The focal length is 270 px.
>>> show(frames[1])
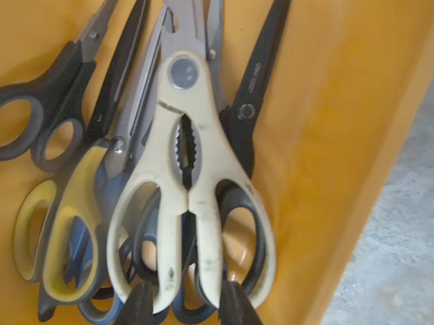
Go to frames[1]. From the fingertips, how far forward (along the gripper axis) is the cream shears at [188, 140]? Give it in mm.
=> 62 millimeters
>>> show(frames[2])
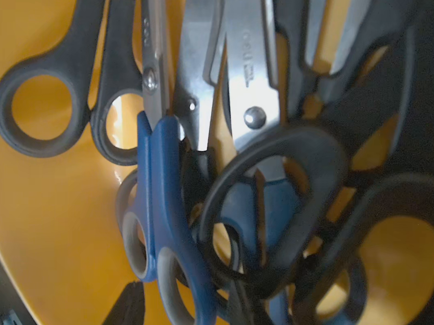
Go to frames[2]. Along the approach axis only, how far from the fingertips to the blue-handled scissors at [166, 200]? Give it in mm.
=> 13 millimeters
